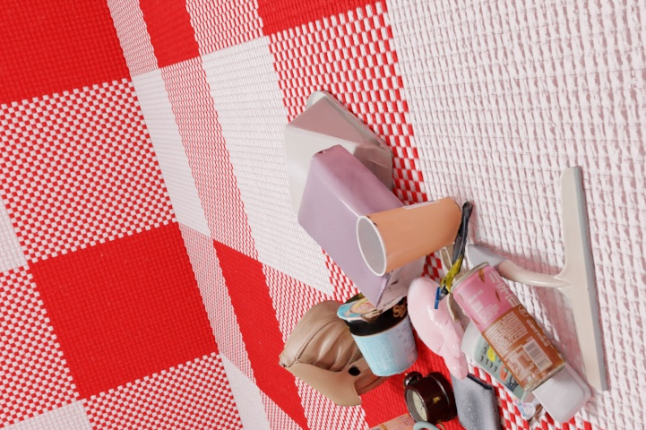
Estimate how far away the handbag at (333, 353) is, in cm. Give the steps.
Edges: (303, 315), (372, 389)
Physical size ≈ 17.2 cm
Size in pixels = √((372 - 303)² + (389 - 315)²) = 101 px
Focal length ≈ 820 px
Distance from the camera = focal length · physical size / size in pixels = 820 · 17.2 / 101 = 139.6 cm
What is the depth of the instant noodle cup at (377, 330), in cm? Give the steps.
Edges: (401, 297), (401, 372)
Physical size ≈ 11.9 cm
Size in pixels = 372 - 297 = 75 px
Distance from the camera = focal length · physical size / size in pixels = 820 · 11.9 / 75 = 130.1 cm
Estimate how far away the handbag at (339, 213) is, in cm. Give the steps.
Edges: (312, 158), (419, 276)
Physical size ≈ 22.8 cm
Size in pixels = √((419 - 312)² + (276 - 158)²) = 159 px
Distance from the camera = focal length · physical size / size in pixels = 820 · 22.8 / 159 = 117.6 cm
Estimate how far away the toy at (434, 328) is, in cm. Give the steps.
Edges: (414, 279), (463, 378)
Physical size ≈ 15.5 cm
Size in pixels = √((463 - 414)² + (378 - 279)²) = 110 px
Distance from the camera = focal length · physical size / size in pixels = 820 · 15.5 / 110 = 115.5 cm
